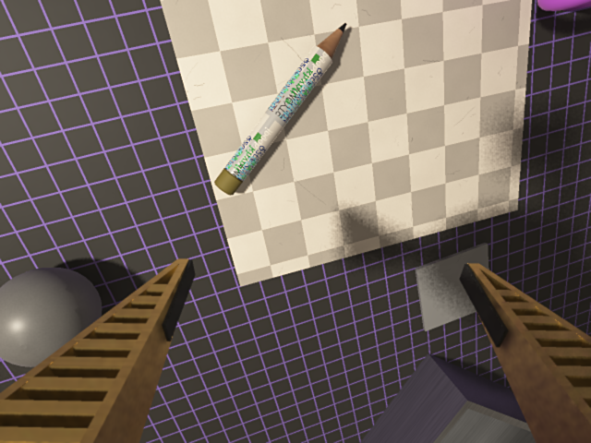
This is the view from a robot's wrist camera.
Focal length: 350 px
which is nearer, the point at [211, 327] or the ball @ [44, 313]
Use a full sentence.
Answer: The point at [211, 327] and the ball @ [44, 313] differ in depth, and the closer of them is the ball @ [44, 313].
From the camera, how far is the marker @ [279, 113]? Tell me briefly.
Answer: The marker @ [279, 113] lies at roughly 209 mm from the camera.
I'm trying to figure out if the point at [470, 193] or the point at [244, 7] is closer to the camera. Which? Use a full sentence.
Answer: Depth-wise, of the point at [470, 193] and the point at [244, 7], the nearer is the point at [244, 7].
